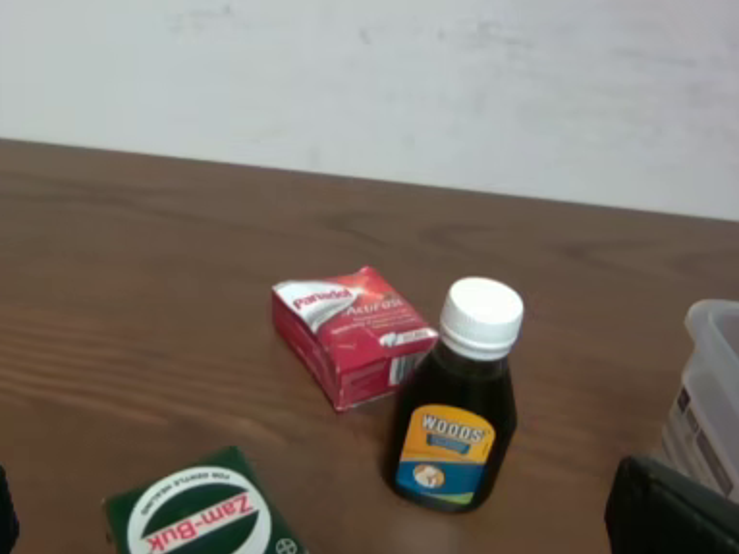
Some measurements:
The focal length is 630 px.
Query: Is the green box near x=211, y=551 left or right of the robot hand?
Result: I'd say left.
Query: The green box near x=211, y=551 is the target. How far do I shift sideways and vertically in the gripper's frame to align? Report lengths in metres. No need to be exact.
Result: It's 0.03 m left and 0.13 m down.
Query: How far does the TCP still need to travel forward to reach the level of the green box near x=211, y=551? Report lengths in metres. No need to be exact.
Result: Roughly 0.10 m.
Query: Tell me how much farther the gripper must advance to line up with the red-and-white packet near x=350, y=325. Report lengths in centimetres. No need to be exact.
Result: Close to 23 cm.
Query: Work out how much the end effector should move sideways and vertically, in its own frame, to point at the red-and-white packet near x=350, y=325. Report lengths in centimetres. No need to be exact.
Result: Shift 3 cm right and 11 cm down.
